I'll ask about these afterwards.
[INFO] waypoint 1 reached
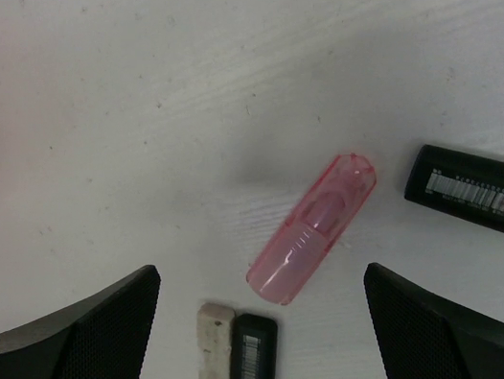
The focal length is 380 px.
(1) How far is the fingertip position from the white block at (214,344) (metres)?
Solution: ~0.090 metres
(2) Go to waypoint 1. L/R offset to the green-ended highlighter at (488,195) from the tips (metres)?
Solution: right by 0.086 metres
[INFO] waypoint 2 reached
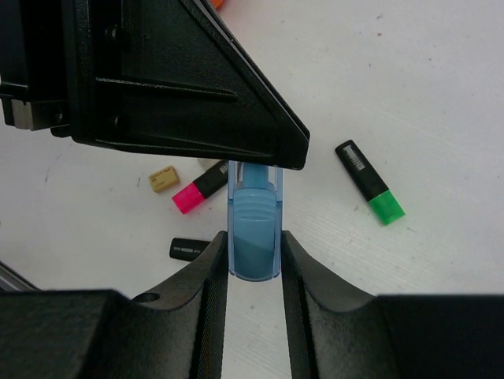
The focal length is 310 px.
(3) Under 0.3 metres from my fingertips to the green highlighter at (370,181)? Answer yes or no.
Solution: yes
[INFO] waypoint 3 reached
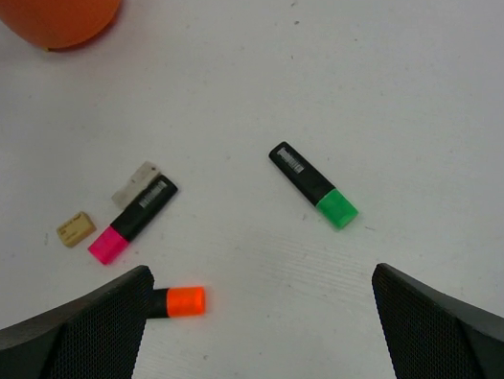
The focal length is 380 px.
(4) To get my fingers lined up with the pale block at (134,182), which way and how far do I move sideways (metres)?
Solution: left by 0.133 metres
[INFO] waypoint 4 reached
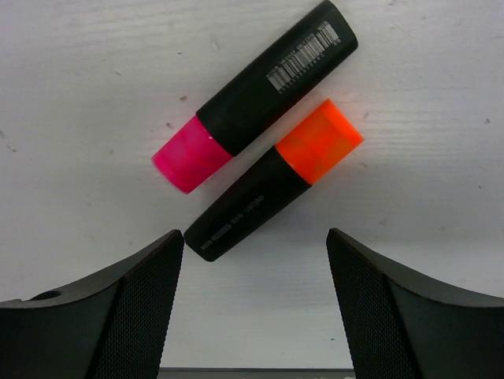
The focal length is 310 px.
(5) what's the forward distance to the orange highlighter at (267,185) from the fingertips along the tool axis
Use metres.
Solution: ~0.016 metres
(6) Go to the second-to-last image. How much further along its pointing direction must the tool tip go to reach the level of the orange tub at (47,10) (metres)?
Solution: ~0.329 metres
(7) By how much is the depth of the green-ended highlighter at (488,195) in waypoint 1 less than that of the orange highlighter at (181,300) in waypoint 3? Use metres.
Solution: 0.201 metres
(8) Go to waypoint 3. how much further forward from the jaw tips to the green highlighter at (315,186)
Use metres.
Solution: ~0.174 metres
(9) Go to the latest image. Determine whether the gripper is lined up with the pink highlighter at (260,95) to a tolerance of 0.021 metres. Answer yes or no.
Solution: no
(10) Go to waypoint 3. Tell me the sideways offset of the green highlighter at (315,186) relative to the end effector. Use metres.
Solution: right by 0.049 metres
